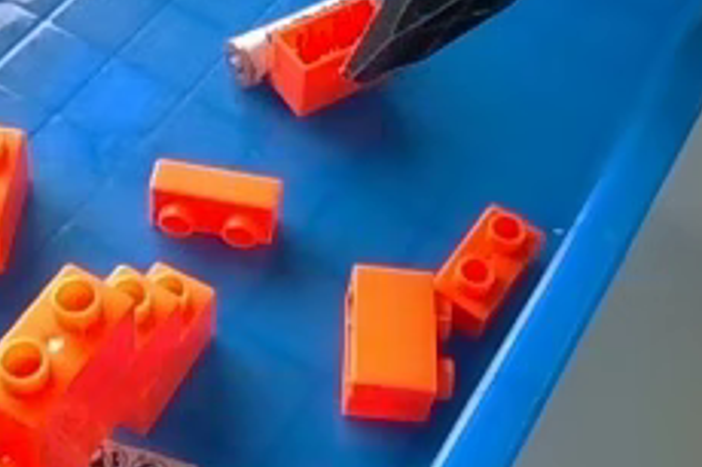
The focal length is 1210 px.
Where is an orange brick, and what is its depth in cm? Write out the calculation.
Position in the image: (334, 59)
Endpoints: (298, 14), (335, 101)
Apparent size = sqrt((335 - 298)^2 + (101 - 14)^2) = 95 px
Actual size: about 2.4 cm
Distance = focal length * actual size / apparent size = 1210 * 2.4 / 95 = 30.6 cm
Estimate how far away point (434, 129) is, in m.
0.306
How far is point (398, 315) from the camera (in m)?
0.254
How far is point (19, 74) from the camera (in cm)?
31.8
